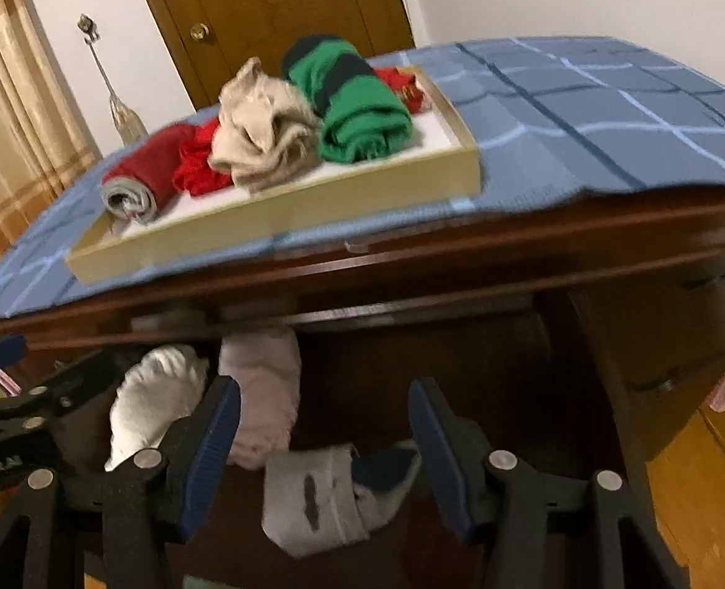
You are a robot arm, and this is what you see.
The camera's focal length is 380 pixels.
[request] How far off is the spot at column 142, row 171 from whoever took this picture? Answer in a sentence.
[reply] From where the picture was taken, the spot at column 142, row 171 is about 11.2 inches away.
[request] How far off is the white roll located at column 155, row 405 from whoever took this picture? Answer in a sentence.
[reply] From where the picture was taken, the white roll located at column 155, row 405 is about 11.2 inches away.
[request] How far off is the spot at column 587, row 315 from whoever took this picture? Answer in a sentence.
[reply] From where the picture was taken, the spot at column 587, row 315 is about 8.5 inches away.
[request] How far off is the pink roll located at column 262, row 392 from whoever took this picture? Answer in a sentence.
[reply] From where the picture was taken, the pink roll located at column 262, row 392 is about 12.1 inches away.
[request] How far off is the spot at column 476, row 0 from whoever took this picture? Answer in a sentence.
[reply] From where the picture was taken, the spot at column 476, row 0 is about 34.3 inches away.
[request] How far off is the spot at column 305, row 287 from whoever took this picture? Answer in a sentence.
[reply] From where the picture was taken, the spot at column 305, row 287 is about 8.1 inches away.
